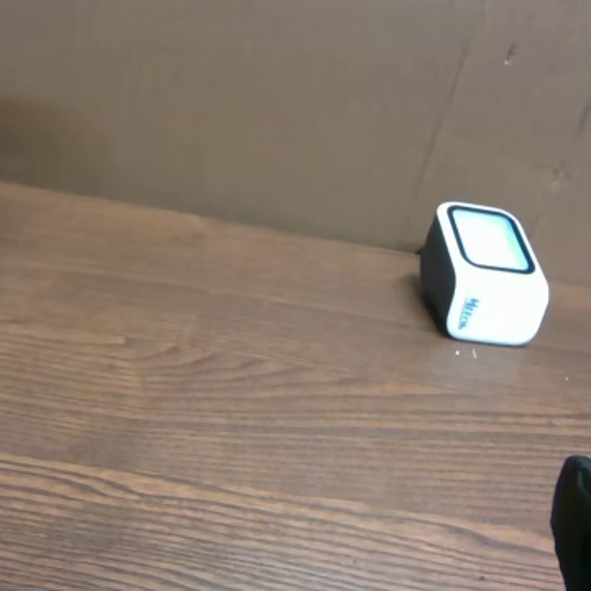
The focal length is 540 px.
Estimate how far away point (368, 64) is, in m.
0.542
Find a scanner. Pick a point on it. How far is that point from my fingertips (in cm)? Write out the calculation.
Where the fingertips would meet: at (258, 485), depth ≈ 9.5 cm
Scanner: at (485, 274), depth ≈ 46.1 cm
Ahead = object depth - fingertip depth = 46.1 - 9.5 = 36.6 cm
Right of the fingertips ≈ 19.3 cm
Down from the fingertips ≈ -5.3 cm
Distance = sqrt(ahead^2 + right^2 + down^2) = sqrt(36.6^2 + 19.3^2 + (-5.3)^2) = 41.7 cm
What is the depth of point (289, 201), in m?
0.619
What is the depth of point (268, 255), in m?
0.561
